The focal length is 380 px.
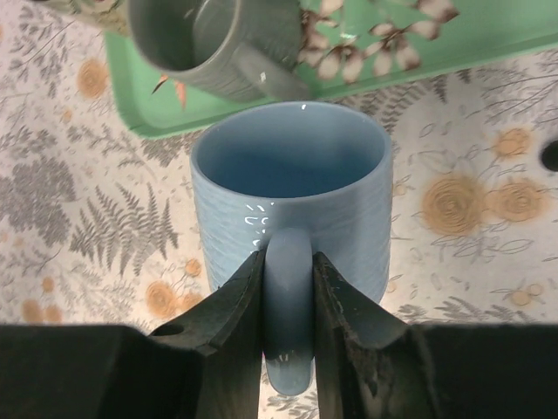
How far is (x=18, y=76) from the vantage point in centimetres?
43.9

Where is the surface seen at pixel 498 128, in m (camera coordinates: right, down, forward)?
(0.148, -0.054, 0.249)

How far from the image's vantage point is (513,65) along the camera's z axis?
0.792 feet

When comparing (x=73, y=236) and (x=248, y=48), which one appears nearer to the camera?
(x=248, y=48)

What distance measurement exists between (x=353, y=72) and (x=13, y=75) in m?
0.401

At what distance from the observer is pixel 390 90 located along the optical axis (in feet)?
0.903

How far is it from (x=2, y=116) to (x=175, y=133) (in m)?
0.274

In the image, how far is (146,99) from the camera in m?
0.363

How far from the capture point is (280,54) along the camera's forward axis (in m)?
0.270

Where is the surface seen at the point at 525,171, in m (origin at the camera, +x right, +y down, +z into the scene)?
(0.164, -0.025, 0.245)

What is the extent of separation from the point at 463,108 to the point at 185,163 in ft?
0.785

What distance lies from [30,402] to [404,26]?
0.293m

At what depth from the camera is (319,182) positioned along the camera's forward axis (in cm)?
21.1

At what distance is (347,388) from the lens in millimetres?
61

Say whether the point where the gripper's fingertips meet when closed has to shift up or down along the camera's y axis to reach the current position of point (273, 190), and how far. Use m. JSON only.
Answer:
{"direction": "up", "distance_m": 0.031}

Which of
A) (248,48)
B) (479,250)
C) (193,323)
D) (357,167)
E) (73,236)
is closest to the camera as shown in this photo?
(193,323)

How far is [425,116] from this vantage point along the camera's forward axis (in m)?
0.267

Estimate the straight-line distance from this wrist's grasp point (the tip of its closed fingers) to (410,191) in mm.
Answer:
162

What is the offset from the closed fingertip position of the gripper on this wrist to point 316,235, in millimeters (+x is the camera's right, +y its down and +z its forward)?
(10, -10, -7)

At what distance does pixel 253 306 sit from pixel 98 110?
36.6 cm

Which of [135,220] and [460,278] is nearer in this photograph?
[460,278]

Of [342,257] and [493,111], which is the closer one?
[342,257]

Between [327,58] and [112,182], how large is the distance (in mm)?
255

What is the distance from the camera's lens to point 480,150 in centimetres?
25.5

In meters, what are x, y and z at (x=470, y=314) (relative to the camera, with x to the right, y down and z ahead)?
(0.140, 0.077, 0.269)

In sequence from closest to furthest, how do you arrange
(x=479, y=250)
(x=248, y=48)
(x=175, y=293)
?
(x=248, y=48), (x=479, y=250), (x=175, y=293)

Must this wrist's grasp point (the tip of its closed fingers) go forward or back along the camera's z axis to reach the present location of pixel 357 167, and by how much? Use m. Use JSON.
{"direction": "forward", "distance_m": 0.039}
